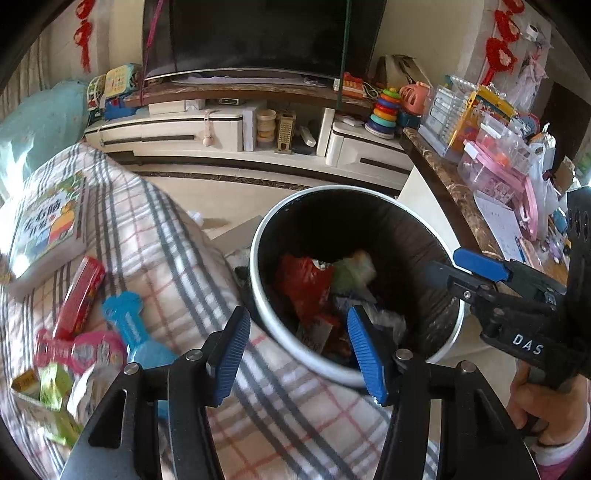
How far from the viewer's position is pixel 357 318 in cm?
10.3

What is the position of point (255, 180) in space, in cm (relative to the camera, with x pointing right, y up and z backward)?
(-22.5, 37.0, -112.0)

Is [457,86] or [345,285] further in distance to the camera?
[457,86]

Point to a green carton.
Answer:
(52, 387)

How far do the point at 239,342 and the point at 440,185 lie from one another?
0.622 m

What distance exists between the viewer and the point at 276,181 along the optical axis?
1118mm

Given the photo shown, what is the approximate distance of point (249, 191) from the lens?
1070 mm

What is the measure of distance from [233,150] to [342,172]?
1.794 feet

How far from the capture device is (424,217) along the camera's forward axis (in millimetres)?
651

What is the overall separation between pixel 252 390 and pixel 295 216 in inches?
6.60

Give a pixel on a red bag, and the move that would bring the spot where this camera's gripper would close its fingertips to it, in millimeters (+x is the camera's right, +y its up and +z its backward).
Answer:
[302, 280], offset (3, 9, -88)

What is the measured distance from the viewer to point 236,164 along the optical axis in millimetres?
1112

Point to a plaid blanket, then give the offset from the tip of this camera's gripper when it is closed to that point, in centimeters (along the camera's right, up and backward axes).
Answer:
[177,258], offset (-10.6, 3.0, -5.1)

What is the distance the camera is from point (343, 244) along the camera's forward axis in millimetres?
280

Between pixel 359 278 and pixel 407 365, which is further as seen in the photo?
pixel 359 278

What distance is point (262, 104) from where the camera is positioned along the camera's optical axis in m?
0.935

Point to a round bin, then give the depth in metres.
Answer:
[324, 189], 0.245 metres

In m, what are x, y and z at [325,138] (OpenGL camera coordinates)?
(0.126, 0.558, -1.025)

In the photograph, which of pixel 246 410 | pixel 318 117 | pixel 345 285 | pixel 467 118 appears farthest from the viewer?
pixel 318 117

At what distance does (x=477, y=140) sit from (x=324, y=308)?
24.55 inches

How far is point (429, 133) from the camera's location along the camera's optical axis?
0.624 m

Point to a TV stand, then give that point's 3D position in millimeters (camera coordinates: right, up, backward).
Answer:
(229, 133), at (-329, 563, -944)

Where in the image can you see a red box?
(79, 295)
